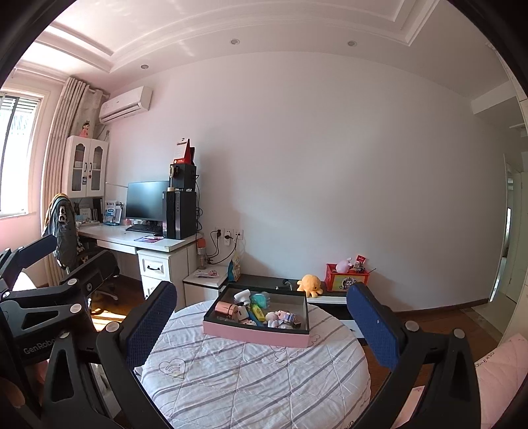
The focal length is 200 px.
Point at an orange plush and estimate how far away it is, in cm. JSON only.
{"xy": [310, 283], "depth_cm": 139.1}
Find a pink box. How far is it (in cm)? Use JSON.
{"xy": [290, 301], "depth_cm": 68.5}
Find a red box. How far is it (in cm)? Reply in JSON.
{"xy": [338, 282], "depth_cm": 143.9}
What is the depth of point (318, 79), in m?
1.48
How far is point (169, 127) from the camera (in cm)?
175.1
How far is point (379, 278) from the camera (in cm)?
158.9
